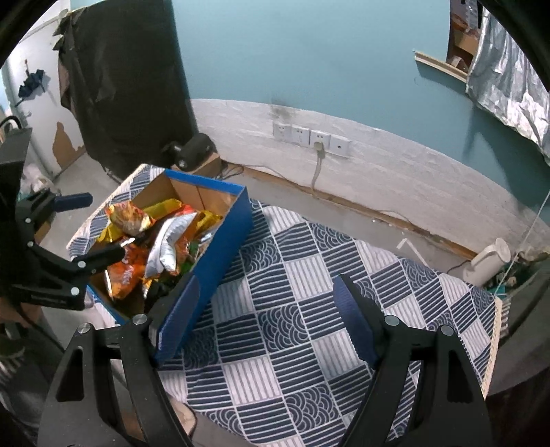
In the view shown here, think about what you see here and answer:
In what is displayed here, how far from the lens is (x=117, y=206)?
0.954ft

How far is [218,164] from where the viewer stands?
1.153 metres

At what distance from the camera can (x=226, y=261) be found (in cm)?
37.2

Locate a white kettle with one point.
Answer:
(487, 261)

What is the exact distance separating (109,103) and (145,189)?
0.612m

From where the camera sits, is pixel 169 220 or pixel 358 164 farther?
pixel 358 164

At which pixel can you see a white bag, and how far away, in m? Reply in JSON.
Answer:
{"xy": [168, 248], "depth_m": 0.294}

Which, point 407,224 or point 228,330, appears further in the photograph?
point 407,224

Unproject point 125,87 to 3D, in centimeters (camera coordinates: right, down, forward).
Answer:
(-60.5, -58.2, 62.5)

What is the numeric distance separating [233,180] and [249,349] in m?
0.954

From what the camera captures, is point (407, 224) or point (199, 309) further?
point (407, 224)

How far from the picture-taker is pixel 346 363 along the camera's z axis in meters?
0.271

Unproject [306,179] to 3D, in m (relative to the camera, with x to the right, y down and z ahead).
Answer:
(0.191, -0.207, 0.982)

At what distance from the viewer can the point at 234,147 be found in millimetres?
1072

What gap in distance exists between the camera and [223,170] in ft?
3.905

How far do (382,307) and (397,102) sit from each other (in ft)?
2.035

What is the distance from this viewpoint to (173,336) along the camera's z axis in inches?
2.95

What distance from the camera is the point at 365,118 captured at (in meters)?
0.624

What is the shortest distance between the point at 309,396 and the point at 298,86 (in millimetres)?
881
